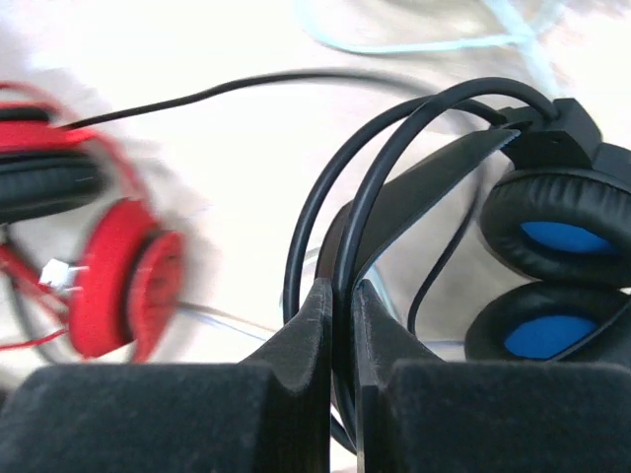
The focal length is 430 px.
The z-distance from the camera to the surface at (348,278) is 124 millimeters.
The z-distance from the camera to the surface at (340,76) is 280 millimeters.
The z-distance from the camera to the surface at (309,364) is 76 millimeters.
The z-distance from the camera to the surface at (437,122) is 283 millimeters.
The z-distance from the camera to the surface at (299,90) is 280 millimeters.
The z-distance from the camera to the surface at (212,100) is 280 millimeters.
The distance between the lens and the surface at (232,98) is 280 millimeters.
